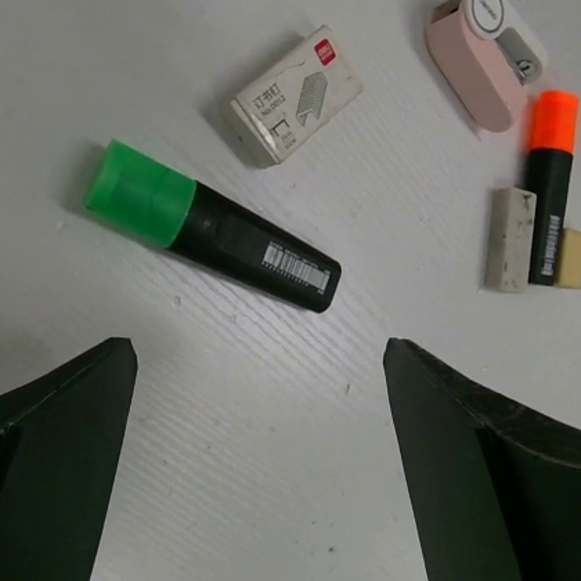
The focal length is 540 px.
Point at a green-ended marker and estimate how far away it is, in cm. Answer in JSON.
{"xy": [141, 195], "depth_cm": 18.0}
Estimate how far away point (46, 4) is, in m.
0.178
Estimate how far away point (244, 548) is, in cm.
22.2
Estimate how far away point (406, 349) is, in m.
0.130
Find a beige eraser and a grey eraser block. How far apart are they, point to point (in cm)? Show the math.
Beige eraser: at (574, 241), depth ~ 30.2 cm
Grey eraser block: at (513, 209), depth ~ 27.9 cm
Gap across the image ~ 4.7 cm
Depth gap = 30.2 - 27.9 = 2.3 cm
Distance = sqrt(gap across the image**2 + depth gap**2) = sqrt(4.7**2 + 2.3**2) = 5.2 cm
